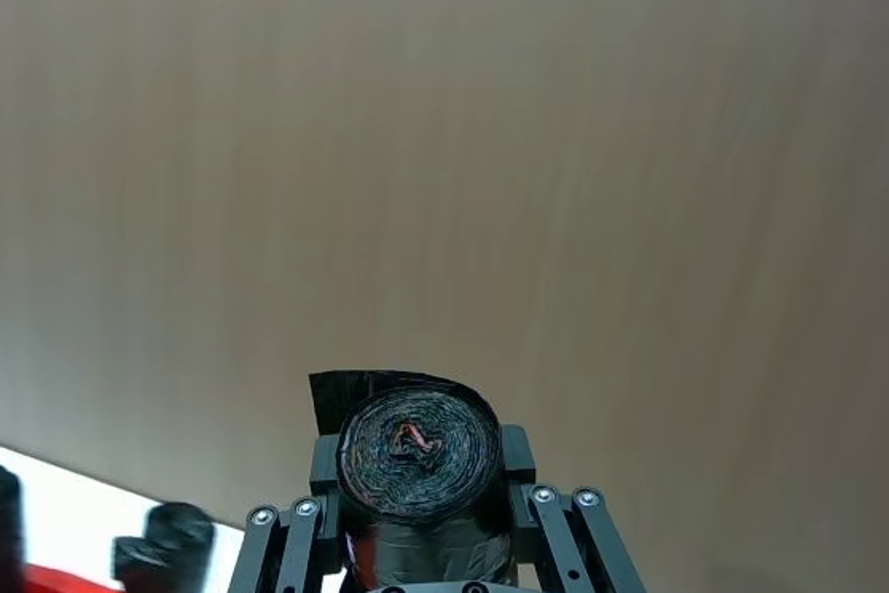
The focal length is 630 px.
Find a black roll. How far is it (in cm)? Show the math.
Position in the image: (421, 486)
Endpoints: (339, 484), (500, 470)
Apparent span = √((500 - 339)² + (484 - 470)²) = 162 px
Real span ≈ 3.6 cm
Depth = focal length · real span / apparent span = 630 · 3.6 / 162 = 14.0 cm
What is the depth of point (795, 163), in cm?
37.9
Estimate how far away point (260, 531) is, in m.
0.133
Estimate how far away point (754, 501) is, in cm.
43.7
